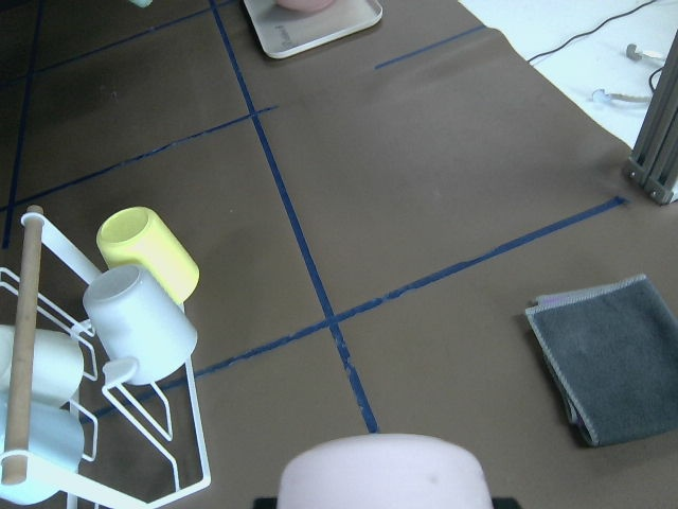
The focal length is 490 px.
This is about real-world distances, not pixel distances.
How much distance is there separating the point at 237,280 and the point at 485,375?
296 millimetres

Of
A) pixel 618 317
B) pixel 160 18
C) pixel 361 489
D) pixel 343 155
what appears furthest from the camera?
pixel 160 18

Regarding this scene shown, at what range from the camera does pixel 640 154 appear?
0.53m

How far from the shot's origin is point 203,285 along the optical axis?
584mm

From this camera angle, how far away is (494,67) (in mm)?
724

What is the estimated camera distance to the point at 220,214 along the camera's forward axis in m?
0.65

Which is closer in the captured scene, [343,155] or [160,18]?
[343,155]

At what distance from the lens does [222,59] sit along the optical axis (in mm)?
887

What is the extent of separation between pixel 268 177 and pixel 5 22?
0.99 metres

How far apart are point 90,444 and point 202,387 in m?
0.12

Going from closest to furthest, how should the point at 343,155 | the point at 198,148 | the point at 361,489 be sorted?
the point at 361,489
the point at 343,155
the point at 198,148

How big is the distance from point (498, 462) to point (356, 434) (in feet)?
0.41

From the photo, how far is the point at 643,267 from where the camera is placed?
1.609ft

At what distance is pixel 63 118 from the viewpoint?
0.87 m

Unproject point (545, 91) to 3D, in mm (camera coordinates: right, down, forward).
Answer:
(281, -221, 671)

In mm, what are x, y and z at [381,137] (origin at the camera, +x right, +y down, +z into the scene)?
(58, -161, 681)

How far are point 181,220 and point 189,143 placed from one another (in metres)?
0.16

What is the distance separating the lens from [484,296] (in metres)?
0.51

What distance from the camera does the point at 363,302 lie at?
52.9 cm

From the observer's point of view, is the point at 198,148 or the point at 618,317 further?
the point at 198,148

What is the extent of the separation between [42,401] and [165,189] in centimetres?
36.0

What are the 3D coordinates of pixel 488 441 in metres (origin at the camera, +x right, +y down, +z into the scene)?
(0.128, 0.163, 0.423)

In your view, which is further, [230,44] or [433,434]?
[230,44]
